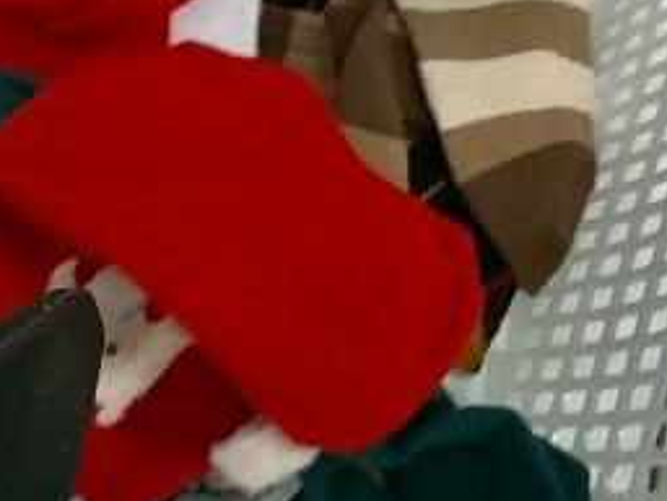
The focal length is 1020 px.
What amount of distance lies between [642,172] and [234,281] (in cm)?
13.4

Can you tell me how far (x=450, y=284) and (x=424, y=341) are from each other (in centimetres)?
1.9

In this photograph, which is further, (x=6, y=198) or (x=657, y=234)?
(x=657, y=234)

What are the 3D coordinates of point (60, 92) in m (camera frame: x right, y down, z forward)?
(-0.067, -0.039, 0.252)

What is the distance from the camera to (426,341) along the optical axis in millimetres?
248

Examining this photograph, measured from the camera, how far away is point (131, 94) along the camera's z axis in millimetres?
253

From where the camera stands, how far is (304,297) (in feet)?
0.780

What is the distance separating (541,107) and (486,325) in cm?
6.8

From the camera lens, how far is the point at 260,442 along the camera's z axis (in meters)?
0.236

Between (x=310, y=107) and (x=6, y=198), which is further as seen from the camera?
(x=310, y=107)

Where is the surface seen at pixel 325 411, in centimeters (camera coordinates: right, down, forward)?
(-0.1, 3.6, 23.2)

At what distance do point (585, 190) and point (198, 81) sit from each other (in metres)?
0.121

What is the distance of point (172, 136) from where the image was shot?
247mm

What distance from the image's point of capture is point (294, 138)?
258mm

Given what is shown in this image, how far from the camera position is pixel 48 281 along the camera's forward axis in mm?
262

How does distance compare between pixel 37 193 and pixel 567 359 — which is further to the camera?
pixel 567 359

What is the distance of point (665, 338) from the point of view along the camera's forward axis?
252 millimetres
